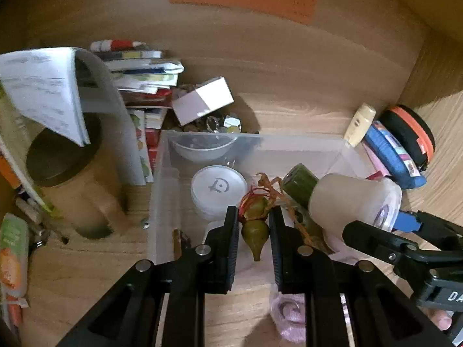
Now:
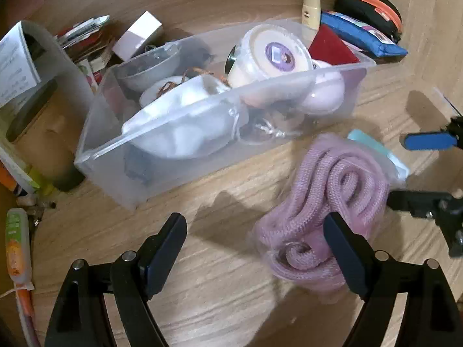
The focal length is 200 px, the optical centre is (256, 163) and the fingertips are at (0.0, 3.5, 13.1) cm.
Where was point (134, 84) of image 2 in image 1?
[186, 154]
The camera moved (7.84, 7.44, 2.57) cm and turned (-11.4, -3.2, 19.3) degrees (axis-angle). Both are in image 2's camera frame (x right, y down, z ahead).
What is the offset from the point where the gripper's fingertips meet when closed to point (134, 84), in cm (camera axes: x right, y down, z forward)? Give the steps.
Same point in image 1: (186, 154)
Lens distortion: too large to triangulate
Depth by eye ≈ 20.8 cm
Right of the camera ≈ -15.7 cm
Down from the camera ≈ -10.2 cm
Offset = (right, down, depth) − fingertips = (-15.7, -10.2, 20.8) − (0.0, 3.5, 13.1) = (-15.7, -13.7, 7.7) cm
Between the fingers? no
